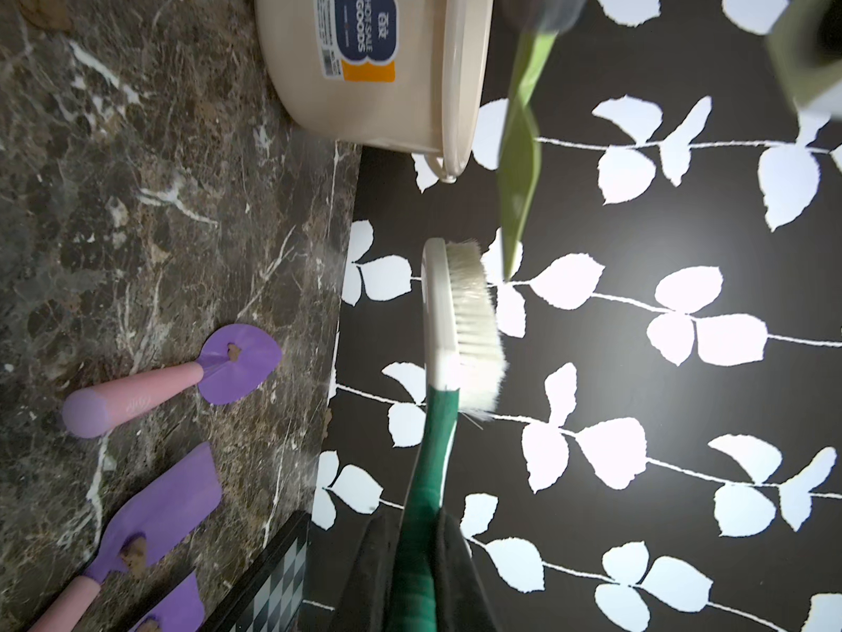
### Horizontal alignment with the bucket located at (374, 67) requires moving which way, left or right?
I'm going with left.

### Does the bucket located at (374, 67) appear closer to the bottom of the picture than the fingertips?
No.

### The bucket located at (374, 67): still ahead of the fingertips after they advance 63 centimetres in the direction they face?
no

